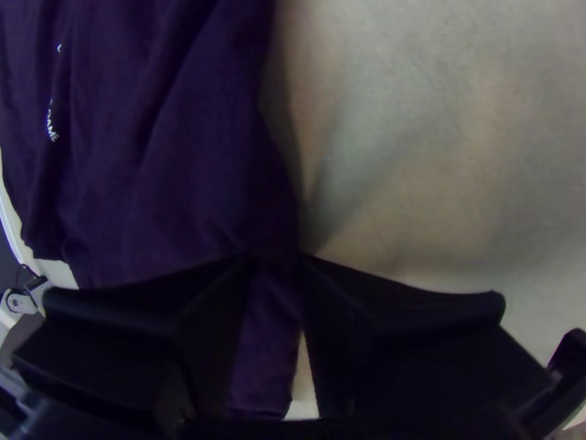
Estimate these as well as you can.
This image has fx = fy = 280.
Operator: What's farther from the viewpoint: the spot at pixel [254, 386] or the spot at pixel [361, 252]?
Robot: the spot at pixel [254, 386]
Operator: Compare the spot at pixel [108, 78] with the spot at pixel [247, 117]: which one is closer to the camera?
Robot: the spot at pixel [247, 117]
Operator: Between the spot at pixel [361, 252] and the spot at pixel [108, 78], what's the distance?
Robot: approximately 15.4cm
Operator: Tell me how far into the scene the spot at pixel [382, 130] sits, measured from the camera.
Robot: approximately 8.4cm
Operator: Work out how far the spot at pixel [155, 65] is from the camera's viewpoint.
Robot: approximately 9.6cm
